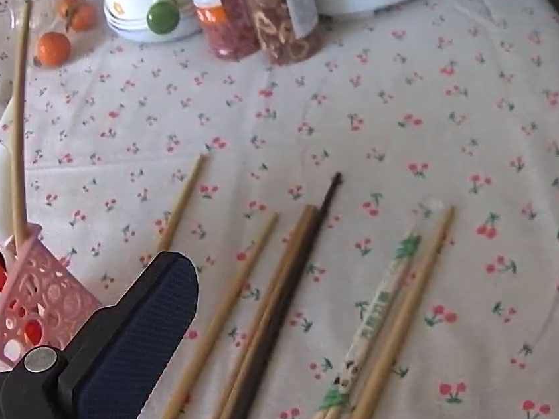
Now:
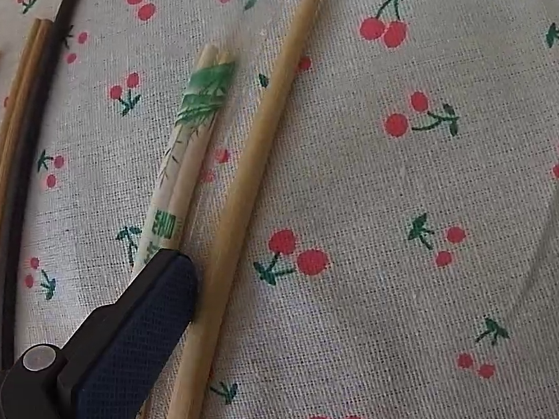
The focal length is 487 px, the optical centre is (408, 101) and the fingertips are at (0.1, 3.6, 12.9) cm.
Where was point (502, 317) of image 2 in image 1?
[530, 344]
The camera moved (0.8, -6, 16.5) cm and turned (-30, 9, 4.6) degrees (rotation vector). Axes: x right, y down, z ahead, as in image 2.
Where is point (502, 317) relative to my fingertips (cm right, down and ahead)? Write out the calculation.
Same point in image 1: (530, 344)
Lens distortion: too large to triangulate
Estimated depth: about 10.3 cm
Right of the camera: about 2.2 cm
Down from the camera: about 5.0 cm
Offset = (right, down, depth) - fingertips = (2.2, 5.0, 10.3) - (0.1, 3.6, 12.9) = (2.1, 1.4, -2.6) cm
Would the fingertips close on that exact spot? maybe
